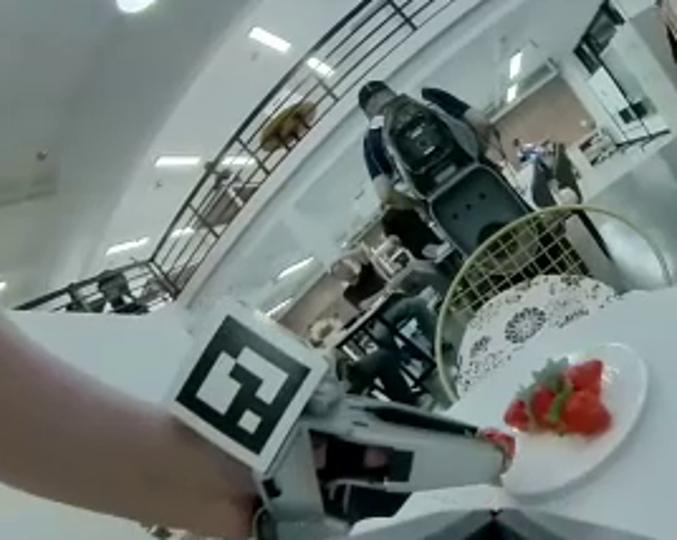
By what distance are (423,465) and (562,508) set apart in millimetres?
93

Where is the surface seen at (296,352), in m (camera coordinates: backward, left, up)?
(-0.205, 0.022, -0.042)

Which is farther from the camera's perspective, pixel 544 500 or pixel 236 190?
pixel 236 190

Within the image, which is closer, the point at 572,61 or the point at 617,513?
the point at 617,513

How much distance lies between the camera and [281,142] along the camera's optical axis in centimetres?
536.0

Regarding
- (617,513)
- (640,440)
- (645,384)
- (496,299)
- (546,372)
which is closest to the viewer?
(617,513)

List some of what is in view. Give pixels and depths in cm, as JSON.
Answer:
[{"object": "plate", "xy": [625, 417], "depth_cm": 18.0}]

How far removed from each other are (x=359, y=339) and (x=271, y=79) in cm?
386.1

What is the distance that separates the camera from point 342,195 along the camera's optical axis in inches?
203.10

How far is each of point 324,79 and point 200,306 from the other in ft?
11.995

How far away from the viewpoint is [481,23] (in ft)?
12.831

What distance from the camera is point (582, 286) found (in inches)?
28.15

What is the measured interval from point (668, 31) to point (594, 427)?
4694 mm

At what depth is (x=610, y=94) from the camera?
4.653 metres

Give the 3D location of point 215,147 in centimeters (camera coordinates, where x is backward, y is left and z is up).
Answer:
(-581.5, 178.7, 172.4)

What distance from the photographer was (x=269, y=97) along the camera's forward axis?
5.253m

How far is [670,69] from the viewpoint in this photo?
310.2cm

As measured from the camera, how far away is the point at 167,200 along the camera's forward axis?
626.1 cm
